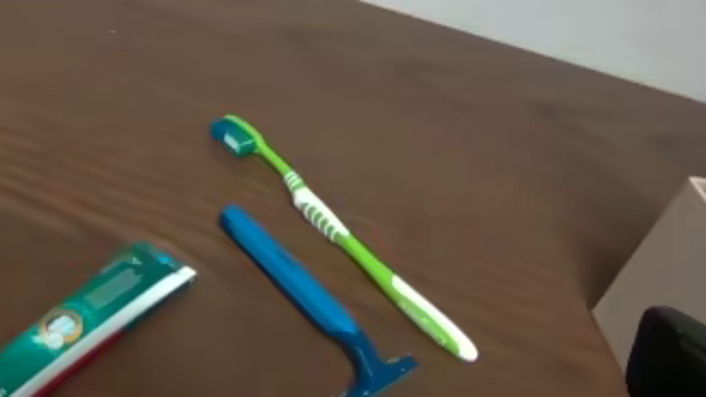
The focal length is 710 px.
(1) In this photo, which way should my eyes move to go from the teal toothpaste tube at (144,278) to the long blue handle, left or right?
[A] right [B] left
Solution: A
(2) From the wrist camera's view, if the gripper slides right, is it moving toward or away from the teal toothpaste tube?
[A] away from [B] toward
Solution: A
